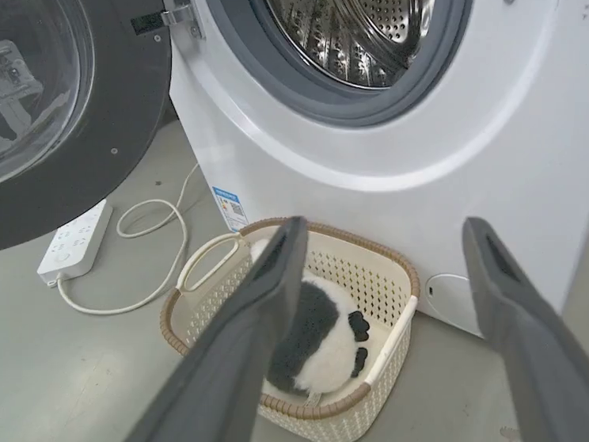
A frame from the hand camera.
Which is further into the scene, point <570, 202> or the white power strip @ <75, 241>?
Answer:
The white power strip @ <75, 241>
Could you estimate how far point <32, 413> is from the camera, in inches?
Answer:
25.7 inches
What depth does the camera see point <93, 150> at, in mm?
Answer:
532 millimeters
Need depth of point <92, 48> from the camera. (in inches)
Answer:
18.8 inches
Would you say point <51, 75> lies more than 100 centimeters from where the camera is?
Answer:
No
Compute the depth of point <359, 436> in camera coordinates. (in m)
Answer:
0.490 meters
